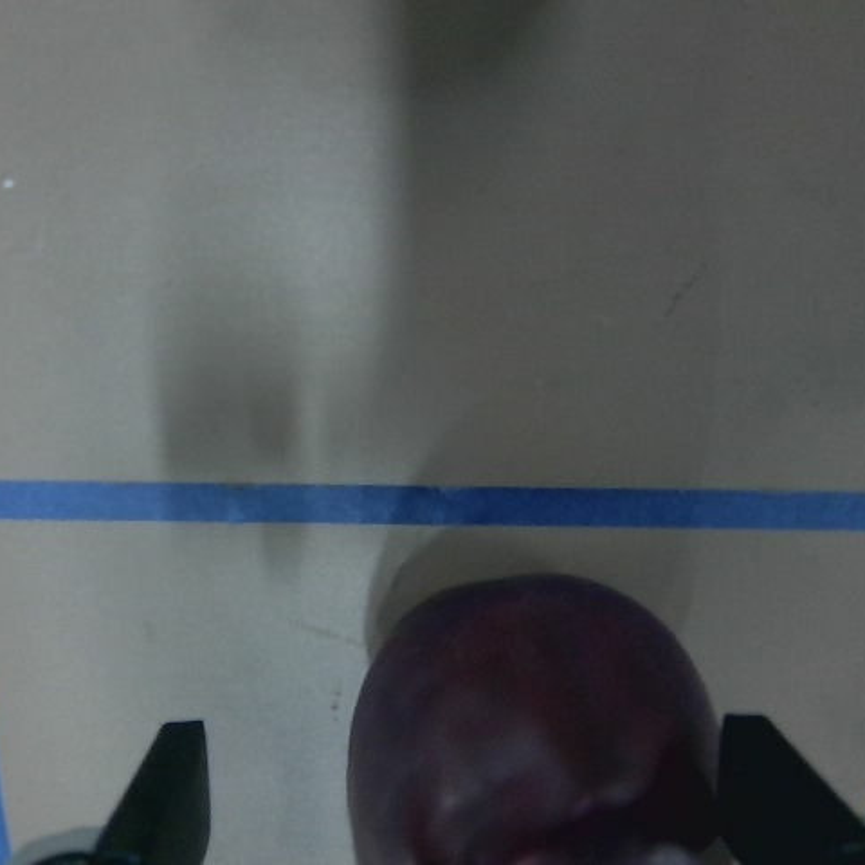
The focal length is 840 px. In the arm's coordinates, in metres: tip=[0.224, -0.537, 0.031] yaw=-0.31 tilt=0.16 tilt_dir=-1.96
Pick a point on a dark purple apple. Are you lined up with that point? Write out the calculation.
Dark purple apple: at (534, 728)
Going straight down, the gripper lands at: (457, 735)
Gap right in the image ≈ 0.013 m
Gap up in the image ≈ 0.008 m
Image right, in the arm's axes = (cos(yaw), sin(yaw)) = (cos(-0.31), sin(-0.31)) = (0.952, -0.305)
Image up, in the arm's axes = (-sin(yaw), cos(yaw)) = (0.305, 0.952)
Move = gap right × image right + gap up × image up = 0.013 × (0.952, -0.305) + 0.008 × (0.305, 0.952) = (0.015, 0.004) m
Goal = tip + move = (0.224, -0.537) + (0.015, 0.004) = (0.239, -0.533) m
Length of the move = √(0.015² + 0.004²) = 0.016 m
Lined up (within 0.02 m)? 0.016 < 0.02, so yes
